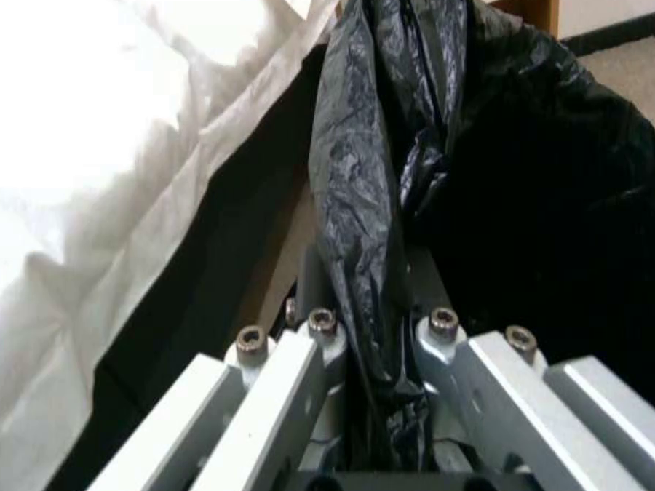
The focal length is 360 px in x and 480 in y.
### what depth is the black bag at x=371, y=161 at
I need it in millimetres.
108 mm

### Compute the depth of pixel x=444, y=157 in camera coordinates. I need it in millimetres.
120 mm

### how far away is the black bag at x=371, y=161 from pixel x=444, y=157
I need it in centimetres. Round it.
3 cm

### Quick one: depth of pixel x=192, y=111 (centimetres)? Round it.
34 cm

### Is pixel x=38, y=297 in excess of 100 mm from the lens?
yes

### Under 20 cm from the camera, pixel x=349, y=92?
yes

